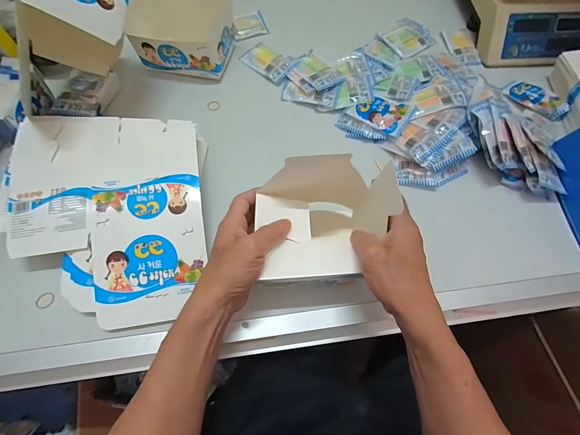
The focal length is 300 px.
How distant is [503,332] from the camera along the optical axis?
58.7 centimetres

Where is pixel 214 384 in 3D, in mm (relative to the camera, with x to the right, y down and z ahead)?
(-157, 347, 616)

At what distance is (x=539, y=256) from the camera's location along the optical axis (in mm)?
490

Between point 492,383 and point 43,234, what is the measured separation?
846 millimetres

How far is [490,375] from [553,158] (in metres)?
0.463

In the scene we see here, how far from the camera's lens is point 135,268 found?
37.3cm

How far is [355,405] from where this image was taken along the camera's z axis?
412mm

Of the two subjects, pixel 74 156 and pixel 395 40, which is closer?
pixel 74 156

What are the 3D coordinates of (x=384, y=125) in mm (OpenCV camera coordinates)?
(151, -148, 478)

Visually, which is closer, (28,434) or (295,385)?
(295,385)

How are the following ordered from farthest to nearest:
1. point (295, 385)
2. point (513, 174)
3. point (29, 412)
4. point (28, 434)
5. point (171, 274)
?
point (29, 412), point (28, 434), point (513, 174), point (295, 385), point (171, 274)

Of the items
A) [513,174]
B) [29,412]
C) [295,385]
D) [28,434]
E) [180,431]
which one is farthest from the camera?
[29,412]

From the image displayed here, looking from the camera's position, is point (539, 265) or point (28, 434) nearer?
point (539, 265)

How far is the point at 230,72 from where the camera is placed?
21.38 inches

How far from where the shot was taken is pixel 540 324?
20.13 inches

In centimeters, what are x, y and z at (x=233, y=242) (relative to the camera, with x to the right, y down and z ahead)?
(-5.8, 2.5, 30.4)

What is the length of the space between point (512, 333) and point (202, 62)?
75.3 centimetres

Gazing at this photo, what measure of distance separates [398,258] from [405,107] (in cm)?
31.1

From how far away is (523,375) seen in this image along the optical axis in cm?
56.2

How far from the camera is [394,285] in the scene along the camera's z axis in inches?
10.94

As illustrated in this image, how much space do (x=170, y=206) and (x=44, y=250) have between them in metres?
0.158

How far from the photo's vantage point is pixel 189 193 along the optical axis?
1.299 ft

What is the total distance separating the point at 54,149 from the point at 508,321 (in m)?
0.815
